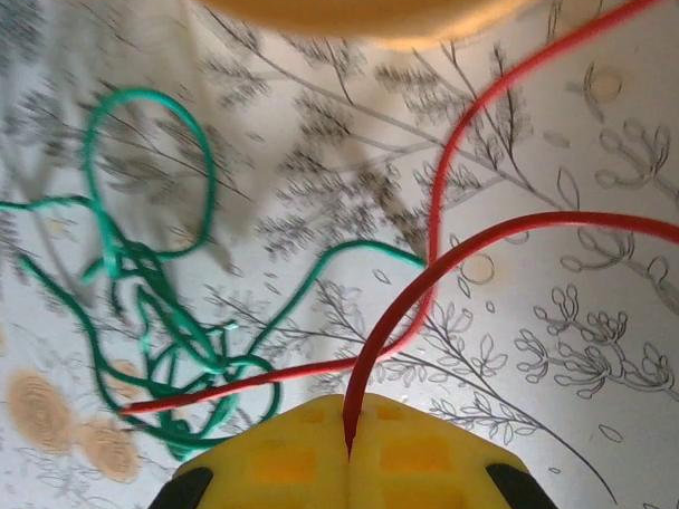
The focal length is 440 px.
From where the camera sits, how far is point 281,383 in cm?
15.1

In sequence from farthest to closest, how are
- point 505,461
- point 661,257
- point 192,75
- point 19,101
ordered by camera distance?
point 19,101, point 192,75, point 661,257, point 505,461

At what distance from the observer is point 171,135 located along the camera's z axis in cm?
14.5

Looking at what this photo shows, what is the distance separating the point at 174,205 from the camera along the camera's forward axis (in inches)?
5.92

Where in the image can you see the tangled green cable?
(151, 307)

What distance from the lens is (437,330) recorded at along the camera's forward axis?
13.0 cm

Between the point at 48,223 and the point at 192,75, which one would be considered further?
the point at 48,223

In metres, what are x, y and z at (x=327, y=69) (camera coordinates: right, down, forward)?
(-0.003, -0.053, 0.124)

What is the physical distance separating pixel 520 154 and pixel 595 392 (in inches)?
2.70

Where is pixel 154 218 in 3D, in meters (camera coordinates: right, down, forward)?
(-0.065, -0.013, 0.154)

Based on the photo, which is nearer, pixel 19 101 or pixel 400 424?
pixel 400 424

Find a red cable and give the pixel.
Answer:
[428,291]

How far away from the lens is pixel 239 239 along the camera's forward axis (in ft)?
0.476

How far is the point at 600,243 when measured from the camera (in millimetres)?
111

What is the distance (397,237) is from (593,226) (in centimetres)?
5.1

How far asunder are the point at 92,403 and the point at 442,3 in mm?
197

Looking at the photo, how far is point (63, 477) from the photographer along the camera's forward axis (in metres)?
0.202

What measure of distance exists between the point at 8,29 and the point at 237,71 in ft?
0.316

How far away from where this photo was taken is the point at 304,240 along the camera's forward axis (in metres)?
0.138
